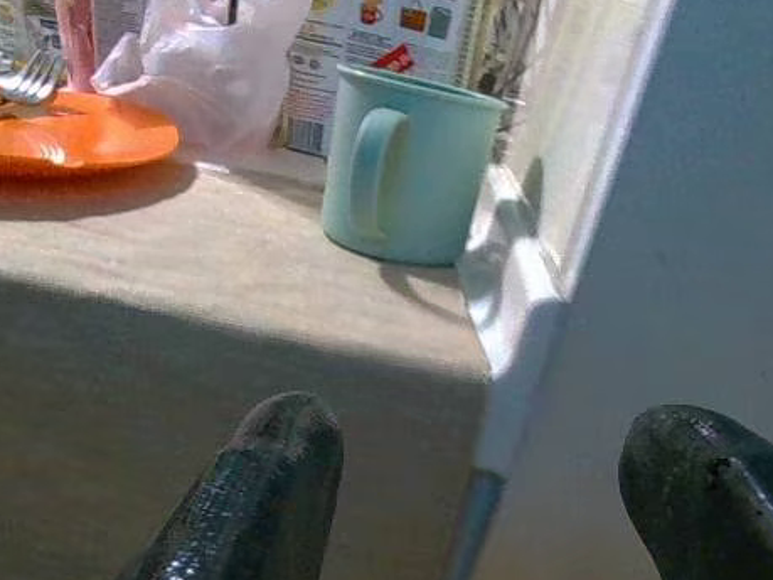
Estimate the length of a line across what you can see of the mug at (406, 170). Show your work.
Actual size ≈ 7.4 cm
Opposite edges: (327, 152), (479, 187)
Size in pixels = √((479 - 327)² + (187 - 152)²) = 156 px
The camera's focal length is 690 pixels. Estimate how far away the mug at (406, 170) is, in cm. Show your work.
Distance = focal length · actual size / size in pixels = 690 · 7.4 / 156 = 32.7 cm
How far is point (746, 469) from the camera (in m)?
0.075
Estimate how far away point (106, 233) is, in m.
0.282
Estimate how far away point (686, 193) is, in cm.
19.7
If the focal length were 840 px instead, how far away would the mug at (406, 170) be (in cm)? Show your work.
Distance = focal length · actual size / size in pixels = 840 · 7.4 / 156 = 39.8 cm
